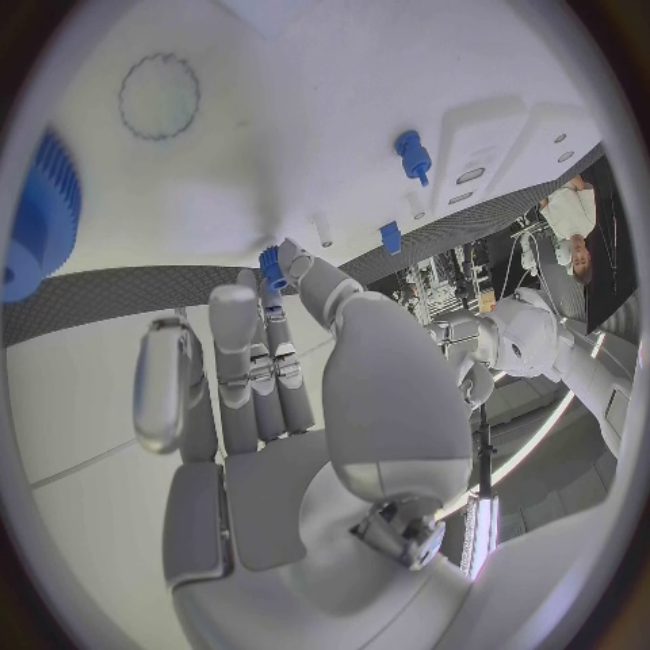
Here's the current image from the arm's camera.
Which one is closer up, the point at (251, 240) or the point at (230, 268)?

The point at (251, 240) is closest.

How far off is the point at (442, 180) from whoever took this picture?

The point at (442, 180) sits about 3.8 inches away.

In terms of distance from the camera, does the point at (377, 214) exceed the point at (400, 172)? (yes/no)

Yes

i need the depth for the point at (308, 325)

That's 49.0 inches.

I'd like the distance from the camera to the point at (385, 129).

The depth is 2.4 inches.

